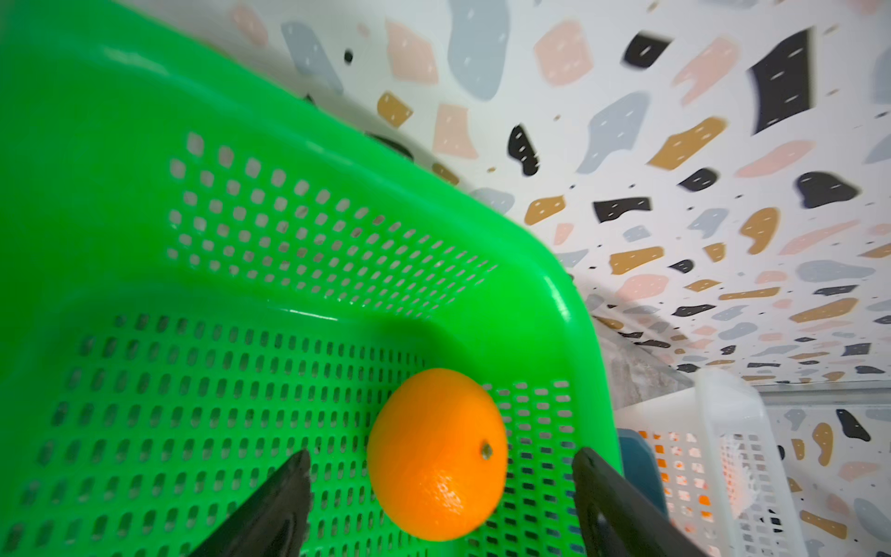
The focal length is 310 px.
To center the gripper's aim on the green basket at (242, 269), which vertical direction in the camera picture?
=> up
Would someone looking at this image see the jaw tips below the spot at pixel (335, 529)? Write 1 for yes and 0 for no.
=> 0
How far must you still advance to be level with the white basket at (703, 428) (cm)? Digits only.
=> 10.3
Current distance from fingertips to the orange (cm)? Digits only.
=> 4.0
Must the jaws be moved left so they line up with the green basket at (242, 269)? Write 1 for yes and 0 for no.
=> 1
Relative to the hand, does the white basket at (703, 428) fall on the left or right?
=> right
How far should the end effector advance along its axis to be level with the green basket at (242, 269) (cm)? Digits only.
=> 6.0
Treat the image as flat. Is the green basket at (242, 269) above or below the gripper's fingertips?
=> above
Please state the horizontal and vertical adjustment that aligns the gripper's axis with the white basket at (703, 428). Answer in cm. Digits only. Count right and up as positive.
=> [19.8, -10.5]
